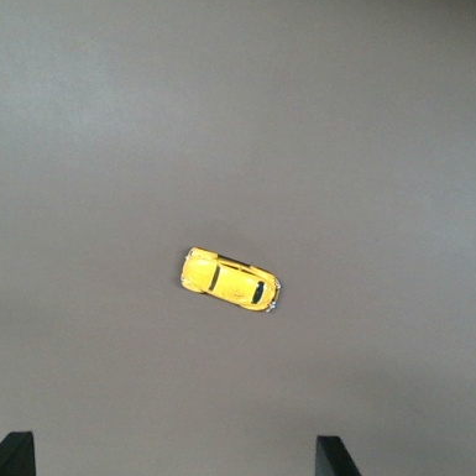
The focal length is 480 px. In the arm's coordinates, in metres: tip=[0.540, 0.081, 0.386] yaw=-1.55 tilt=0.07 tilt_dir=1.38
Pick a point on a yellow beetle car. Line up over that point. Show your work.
Yellow beetle car: pixel (225, 278)
Spot straight below the gripper: (220, 293)
Error right in the picture ≈ 0.006 m
Error up in the picture ≈ 0.016 m
Picture right, in the arm's axes = (cos(yaw), sin(yaw)) = (cos(-1.55), sin(-1.55)) = (0.021, -1.000)
Picture up, in the arm's axes = (-sin(yaw), cos(yaw)) = (1.000, 0.021)
Move = error right × picture right + error up × picture up = 0.006 × (0.021, -1.000) + 0.016 × (1.000, 0.021) = (0.016, -0.006) m
New position = tip + move = (0.540, 0.081) + (0.016, -0.006) = (0.556, 0.075) m
Length of the move = √(0.016² + (-0.006)²) = 0.017 m
Already lined up (within 0.02 m)? 0.017 < 0.02, so yes
